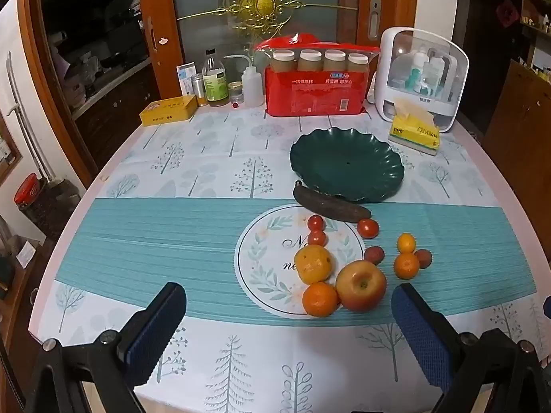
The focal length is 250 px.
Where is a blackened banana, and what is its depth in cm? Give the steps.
Pixel: (331, 207)
Edges: (293, 191), (363, 219)
Size in pixels = sqrt((363 - 293)^2 + (219 - 191)^2) = 75 px
Real size ≈ 13.1 cm
Depth = focal length * real size / size in pixels = 250 * 13.1 / 75 = 43.7 cm
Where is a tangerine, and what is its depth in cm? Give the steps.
Pixel: (319, 299)
Edges: (302, 306), (337, 294)
Size in pixels = sqrt((337 - 302)^2 + (306 - 294)^2) = 37 px
Real size ≈ 4.7 cm
Depth = focal length * real size / size in pixels = 250 * 4.7 / 37 = 31.8 cm
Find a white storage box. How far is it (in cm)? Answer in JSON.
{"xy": [422, 73], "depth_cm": 55.3}
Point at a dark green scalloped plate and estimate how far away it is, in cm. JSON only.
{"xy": [347, 169], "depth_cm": 49.6}
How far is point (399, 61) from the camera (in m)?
0.574
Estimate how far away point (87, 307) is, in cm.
29.9
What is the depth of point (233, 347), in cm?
28.2
